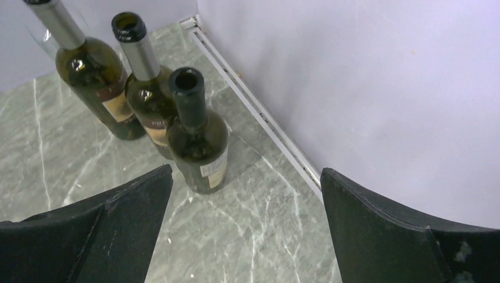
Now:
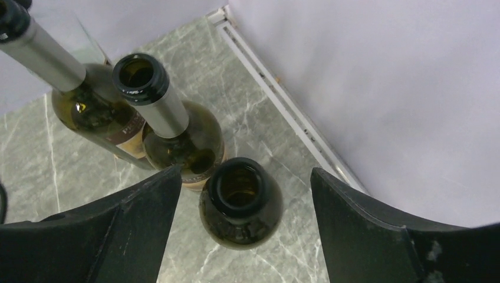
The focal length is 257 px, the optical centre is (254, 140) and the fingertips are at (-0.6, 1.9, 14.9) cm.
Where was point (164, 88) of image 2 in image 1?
[142, 35]
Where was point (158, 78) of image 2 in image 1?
[139, 27]
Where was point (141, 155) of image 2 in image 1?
[122, 118]
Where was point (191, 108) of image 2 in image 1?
[162, 66]
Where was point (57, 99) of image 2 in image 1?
[61, 57]
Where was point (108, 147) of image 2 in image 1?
[95, 107]
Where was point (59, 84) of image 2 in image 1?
[65, 43]
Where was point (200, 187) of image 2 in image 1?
[166, 142]
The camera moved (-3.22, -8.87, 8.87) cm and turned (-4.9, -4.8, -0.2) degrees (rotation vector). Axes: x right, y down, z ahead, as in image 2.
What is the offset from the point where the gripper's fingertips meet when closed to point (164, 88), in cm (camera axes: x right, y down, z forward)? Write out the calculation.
Same point in image 1: (142, 35)
Lens distortion: small
Corrected for the turn = (142, 35) rotated by (4.9, 4.8, 0.2) degrees = (163, 12)
Shift in y = 12 - 88 = -76 px
Pixels from centre = 12 - 140 = -128 px
Depth = (focal length * move down - pixels from centre * move ahead) / shift = (257 * (-8.87) - (-128) * 8.87) / (-76) = (-2279.59 - (-1135.36)) / (-76) = -1144.23 / (-76) = 15.1 cm
Right of the camera = (x - centre x) * depth / focal length = (164 - 254) * 15.1 / 257 = -5.3 cm
Down from the camera = (y - centre y) * depth / focal length = (88 - 140) * 15.1 / 257 = -3.1 cm
Offset = (right, down, depth) - fingertips = (-5.3, -3.1, 15.1) - (-0.6, 1.9, 14.9) = (-4.7, -5.0, 0.2) cm
If I closed now, would that point be between the fingertips? no
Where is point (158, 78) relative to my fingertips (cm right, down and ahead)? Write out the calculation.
Same point in image 1: (139, 27)
Lens distortion: small
Corrected for the turn = (139, 27) rotated by (4.9, 4.8, 0.2) degrees = (160, 4)
Shift in y = 4 - 78 = -74 px
Pixels from centre = 4 - 140 = -136 px
Depth = (focal length * move down - pixels from centre * move ahead) / shift = (257 * (-8.87) - (-136) * 8.87) / (-74) = (-2279.59 - (-1206.32)) / (-74) = -1073.27 / (-74) = 14.5 cm
Right of the camera = (x - centre x) * depth / focal length = (158 - 254) * 14.5 / 257 = -5.4 cm
Down from the camera = (y - centre y) * depth / focal length = (78 - 140) * 14.5 / 257 = -3.5 cm
Offset = (right, down, depth) - fingertips = (-5.4, -3.5, 14.5) - (-0.6, 1.9, 14.9) = (-4.8, -5.4, -0.4) cm
If I closed now, would that point be between the fingertips? no
